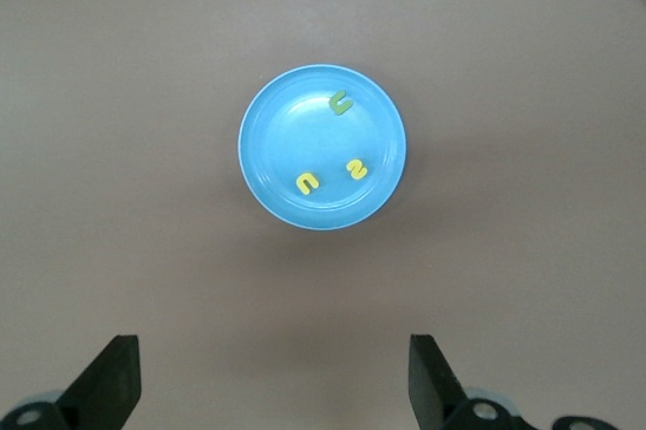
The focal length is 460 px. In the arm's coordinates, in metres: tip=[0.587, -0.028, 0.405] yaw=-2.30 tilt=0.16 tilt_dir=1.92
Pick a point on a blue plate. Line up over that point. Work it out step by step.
Blue plate: pixel (278, 142)
Spot straight below the gripper: (320, 148)
Error right in the picture ≈ -0.051 m
Error up in the picture ≈ 0.008 m
Picture right, in the arm's axes = (cos(yaw), sin(yaw)) = (cos(-2.30), sin(-2.30)) = (-0.666, -0.746)
Picture up, in the arm's axes = (-sin(yaw), cos(yaw)) = (0.746, -0.666)
Move = error right × picture right + error up × picture up = -0.051 × (-0.666, -0.746) + 0.008 × (0.746, -0.666) = (0.040, 0.033) m
Goal = tip + move = (0.587, -0.028) + (0.040, 0.033) = (0.627, 0.005) m
Distance to move = √(0.040² + 0.033²) = 0.052 m
Lined up before moving (within 0.02 m)? 0.052 ≥ 0.02, so no
